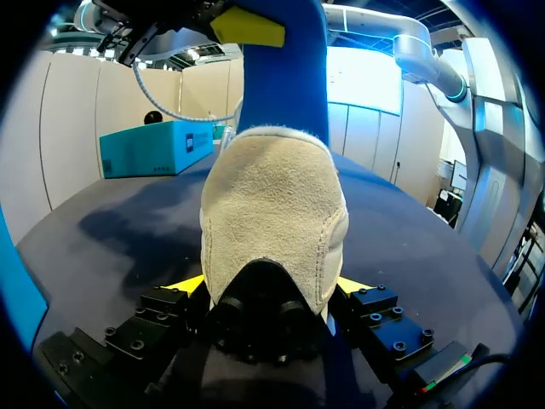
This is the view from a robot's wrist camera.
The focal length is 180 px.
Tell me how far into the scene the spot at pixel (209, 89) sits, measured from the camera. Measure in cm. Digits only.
208.6
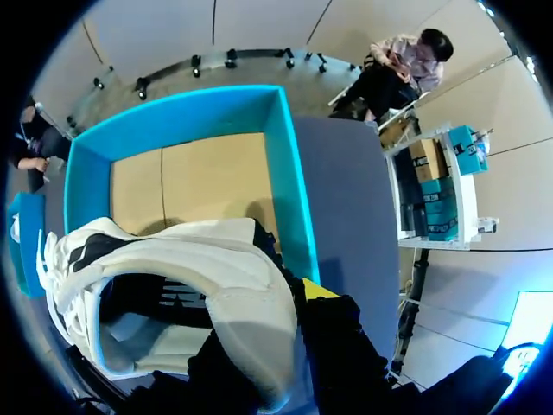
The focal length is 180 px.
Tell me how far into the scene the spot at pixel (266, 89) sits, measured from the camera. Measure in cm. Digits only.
20.9
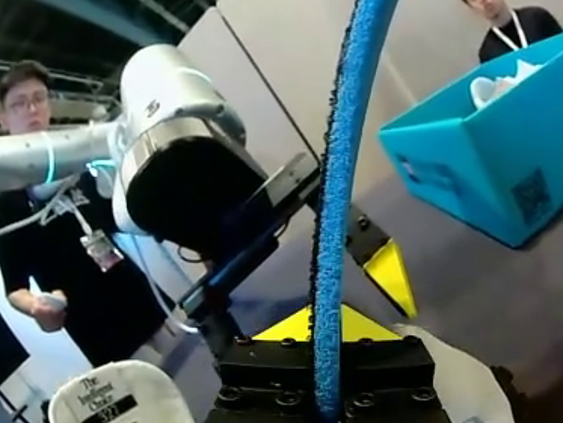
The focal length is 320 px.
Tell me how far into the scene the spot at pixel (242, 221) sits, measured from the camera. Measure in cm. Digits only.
19.9
